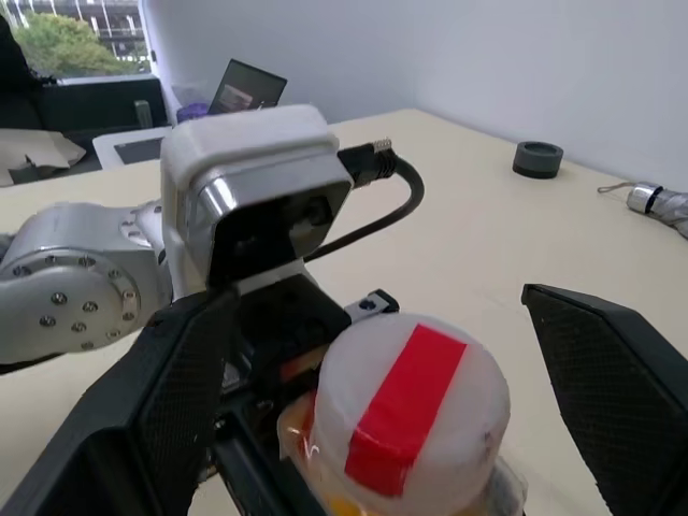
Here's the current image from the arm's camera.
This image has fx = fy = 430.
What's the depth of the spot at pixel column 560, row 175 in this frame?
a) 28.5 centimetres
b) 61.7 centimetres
b
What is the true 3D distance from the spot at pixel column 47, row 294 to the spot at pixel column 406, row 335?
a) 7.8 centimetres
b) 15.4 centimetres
b
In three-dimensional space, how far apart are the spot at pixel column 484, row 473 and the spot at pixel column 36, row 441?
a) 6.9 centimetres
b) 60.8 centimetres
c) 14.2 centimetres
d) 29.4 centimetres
d
